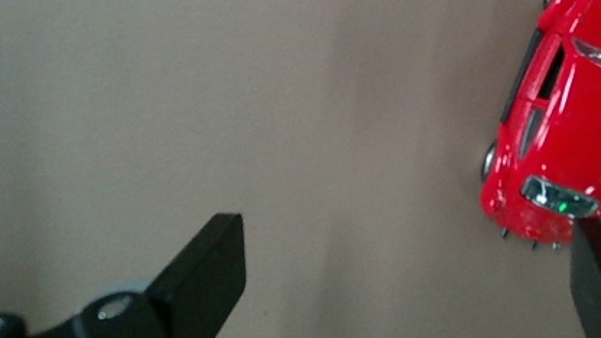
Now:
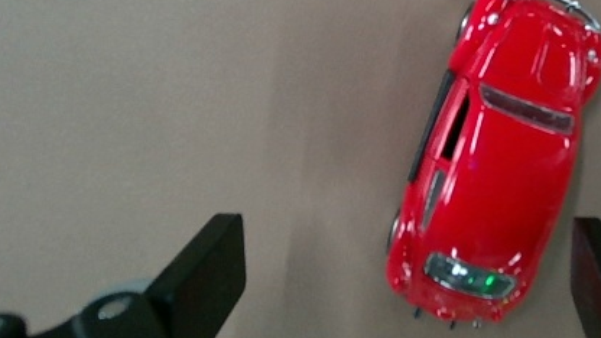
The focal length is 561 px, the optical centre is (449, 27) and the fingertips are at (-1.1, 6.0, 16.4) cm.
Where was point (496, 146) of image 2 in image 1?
[587, 90]
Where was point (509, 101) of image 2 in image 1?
[597, 54]
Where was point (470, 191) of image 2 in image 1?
[565, 124]
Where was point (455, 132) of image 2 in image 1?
[551, 77]
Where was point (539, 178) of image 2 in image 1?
out of view
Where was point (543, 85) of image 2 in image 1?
out of view
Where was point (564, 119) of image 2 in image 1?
out of view
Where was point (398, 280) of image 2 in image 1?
[493, 204]
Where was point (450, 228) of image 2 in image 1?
[545, 157]
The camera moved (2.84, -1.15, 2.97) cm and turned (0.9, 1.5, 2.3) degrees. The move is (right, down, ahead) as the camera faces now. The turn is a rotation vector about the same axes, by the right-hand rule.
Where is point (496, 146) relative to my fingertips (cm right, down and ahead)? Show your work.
Same point in image 1: (587, 90)
Lens distortion: small
With the camera's turn undone = (587, 90) rotated by (-0.9, -1.5, -2.3) degrees = (574, 93)
Parallax in x = 574 - 496 = 78 px
Pixels from centre = 574 - 449 = 125 px
Depth = (focal length * move right - pixels from centre * move ahead) / parallax = (561 * 2.84 - 125 * 2.97) / 78 = (1593.24 - 371.25) / 78 = 1221.99 / 78 = 15.7 cm
Right of the camera = (x - centre x) * depth / focal length = (496 - 449) * 15.7 / 561 = 1.3 cm
Down from the camera = (y - centre y) * depth / focal length = (146 - 27) * 15.7 / 561 = 3.3 cm
From the fingertips = (right, down, depth) - fingertips = (1.3, 3.3, 15.7) - (-1.1, 6.0, 16.4) = (2.4, -2.7, -0.7) cm
Between the fingers? no
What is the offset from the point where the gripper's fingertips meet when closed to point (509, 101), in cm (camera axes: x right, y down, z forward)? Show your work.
Same point in image 1: (597, 54)
Lens distortion: small
With the camera's turn undone = (597, 54) rotated by (-0.9, -1.5, -2.3) degrees = (583, 57)
Parallax in x = 583 - 509 = 74 px
Pixels from centre = 583 - 449 = 134 px
Depth = (focal length * move right - pixels from centre * move ahead) / parallax = (561 * 2.84 - 134 * 2.97) / 74 = (1593.24 - 397.98) / 74 = 1195.26 / 74 = 16.2 cm
Right of the camera = (x - centre x) * depth / focal length = (509 - 449) * 16.2 / 561 = 1.7 cm
Down from the camera = (y - centre y) * depth / focal length = (101 - 27) * 16.2 / 561 = 2.1 cm
From the fingertips = (right, down, depth) - fingertips = (1.7, 2.1, 16.2) - (-1.1, 6.0, 16.4) = (2.8, -3.9, -0.2) cm
Between the fingers? no
